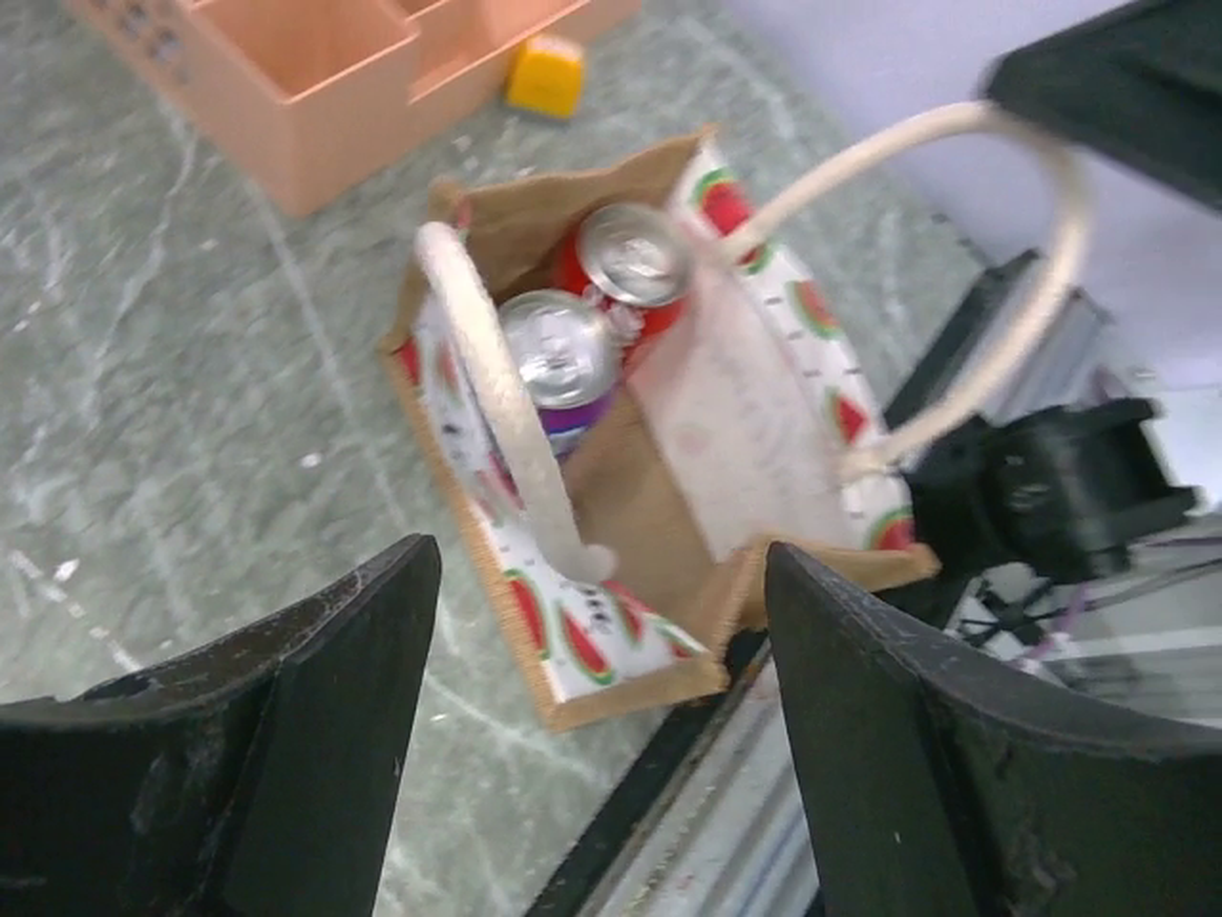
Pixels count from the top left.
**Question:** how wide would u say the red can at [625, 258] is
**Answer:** 6.0 centimeters.

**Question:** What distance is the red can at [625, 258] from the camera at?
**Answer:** 33.4 centimeters.

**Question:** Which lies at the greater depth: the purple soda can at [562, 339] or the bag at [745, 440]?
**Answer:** The bag.

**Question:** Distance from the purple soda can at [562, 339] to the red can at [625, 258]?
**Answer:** 5.4 centimeters.

